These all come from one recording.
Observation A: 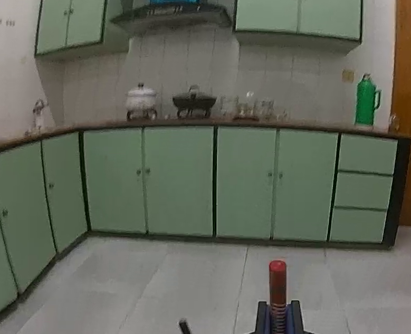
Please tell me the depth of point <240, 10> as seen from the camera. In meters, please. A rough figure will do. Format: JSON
{"estimate_m": 1.9}

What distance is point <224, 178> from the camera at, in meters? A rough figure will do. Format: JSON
{"estimate_m": 2.0}

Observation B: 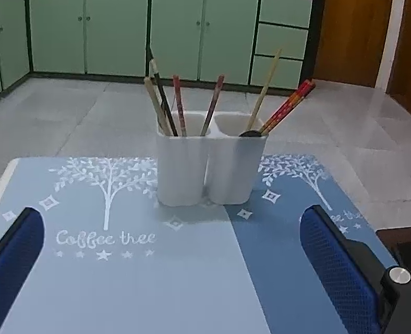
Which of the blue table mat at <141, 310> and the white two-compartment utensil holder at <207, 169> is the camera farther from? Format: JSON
{"estimate": "white two-compartment utensil holder"}

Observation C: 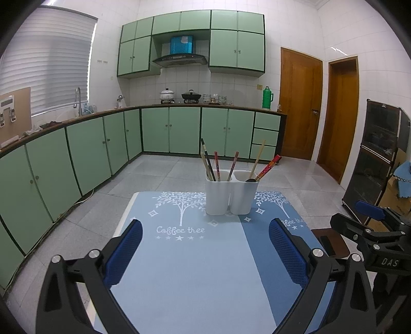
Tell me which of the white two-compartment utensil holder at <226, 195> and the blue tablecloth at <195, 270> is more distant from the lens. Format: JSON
{"estimate": "white two-compartment utensil holder"}

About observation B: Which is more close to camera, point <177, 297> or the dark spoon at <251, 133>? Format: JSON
{"estimate": "point <177, 297>"}

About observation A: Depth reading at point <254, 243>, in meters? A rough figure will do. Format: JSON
{"estimate_m": 2.1}

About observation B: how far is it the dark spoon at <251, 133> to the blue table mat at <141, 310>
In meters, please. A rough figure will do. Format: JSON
{"estimate_m": 0.3}

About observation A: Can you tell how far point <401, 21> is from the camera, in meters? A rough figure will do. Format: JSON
{"estimate_m": 2.1}

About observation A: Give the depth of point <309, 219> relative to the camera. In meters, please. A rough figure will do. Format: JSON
{"estimate_m": 1.9}

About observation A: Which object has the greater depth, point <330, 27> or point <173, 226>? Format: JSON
{"estimate": "point <173, 226>"}

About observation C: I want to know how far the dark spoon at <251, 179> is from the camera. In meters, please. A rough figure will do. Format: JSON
{"estimate_m": 0.4}

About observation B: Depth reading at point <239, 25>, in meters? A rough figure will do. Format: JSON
{"estimate_m": 2.0}

